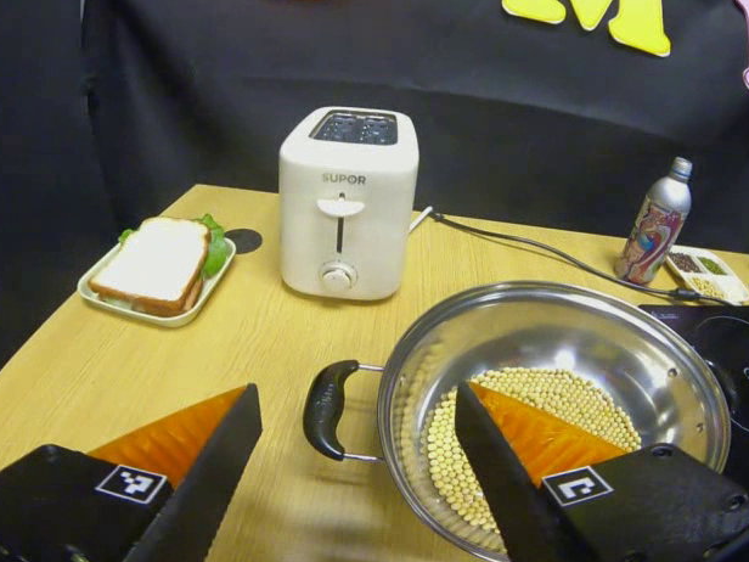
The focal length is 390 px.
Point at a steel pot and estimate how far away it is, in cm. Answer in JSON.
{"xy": [525, 321], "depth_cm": 29.7}
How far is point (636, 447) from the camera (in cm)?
20.4
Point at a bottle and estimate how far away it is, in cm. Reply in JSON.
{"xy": [666, 206], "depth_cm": 35.9}
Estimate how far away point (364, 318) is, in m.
0.343
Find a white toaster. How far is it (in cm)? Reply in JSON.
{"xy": [348, 151], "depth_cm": 31.0}
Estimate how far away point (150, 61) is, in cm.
50.2
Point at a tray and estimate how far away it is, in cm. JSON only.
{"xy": [94, 297], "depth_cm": 29.8}
